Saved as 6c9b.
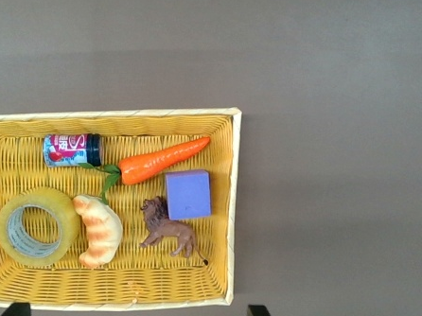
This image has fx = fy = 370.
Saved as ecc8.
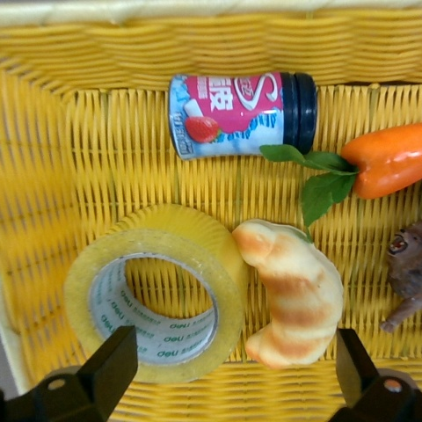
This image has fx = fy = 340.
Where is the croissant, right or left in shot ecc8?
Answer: Right
